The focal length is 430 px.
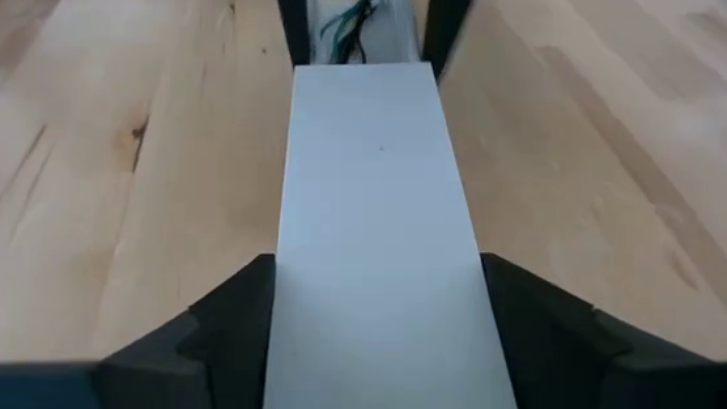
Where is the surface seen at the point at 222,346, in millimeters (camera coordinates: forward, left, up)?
(62, 21, -21)

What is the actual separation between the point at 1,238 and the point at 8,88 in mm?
117

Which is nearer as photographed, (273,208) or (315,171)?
(315,171)

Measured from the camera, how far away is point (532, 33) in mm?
268

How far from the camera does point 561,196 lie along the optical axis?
18.3 centimetres

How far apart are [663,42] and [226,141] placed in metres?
0.259

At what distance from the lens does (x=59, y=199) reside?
0.179 m

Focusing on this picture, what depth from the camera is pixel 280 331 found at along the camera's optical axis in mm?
91

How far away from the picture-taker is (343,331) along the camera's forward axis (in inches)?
3.66

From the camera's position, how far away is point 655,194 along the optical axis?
0.185 meters

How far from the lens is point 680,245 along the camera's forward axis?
6.63 inches

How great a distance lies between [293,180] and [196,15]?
0.224m

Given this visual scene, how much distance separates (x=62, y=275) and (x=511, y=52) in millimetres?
252

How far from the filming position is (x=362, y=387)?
0.086m

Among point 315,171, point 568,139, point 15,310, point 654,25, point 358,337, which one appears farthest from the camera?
point 654,25

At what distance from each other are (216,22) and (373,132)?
201mm

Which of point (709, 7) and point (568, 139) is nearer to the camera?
point (568, 139)

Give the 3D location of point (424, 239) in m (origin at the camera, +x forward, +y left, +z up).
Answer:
(0.108, -0.015, -0.009)

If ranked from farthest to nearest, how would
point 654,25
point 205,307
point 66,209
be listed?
1. point 654,25
2. point 66,209
3. point 205,307

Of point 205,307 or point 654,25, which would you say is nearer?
point 205,307

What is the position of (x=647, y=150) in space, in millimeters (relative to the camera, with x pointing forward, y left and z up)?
(201, -130, 25)

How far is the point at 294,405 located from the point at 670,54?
284 mm

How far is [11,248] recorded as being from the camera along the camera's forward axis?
16.2cm
